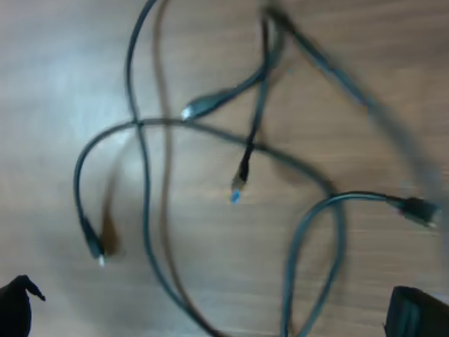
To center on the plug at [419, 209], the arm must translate right.
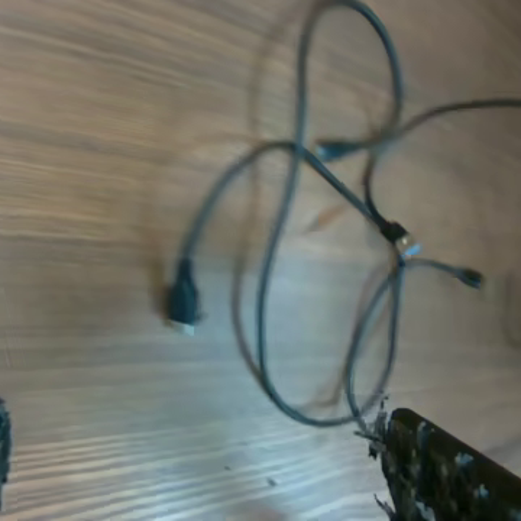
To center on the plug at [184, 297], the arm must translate left.
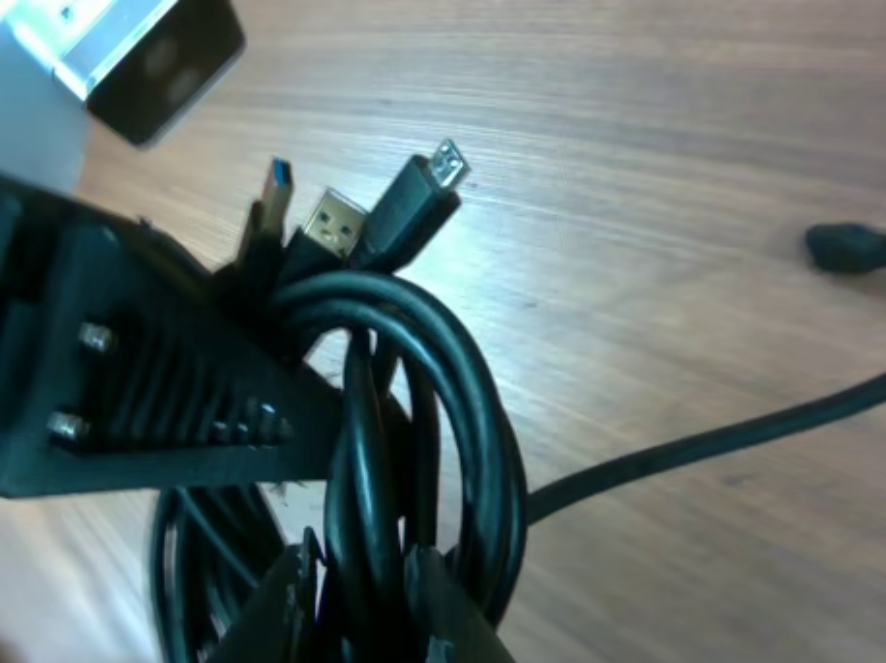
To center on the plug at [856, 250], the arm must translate right.
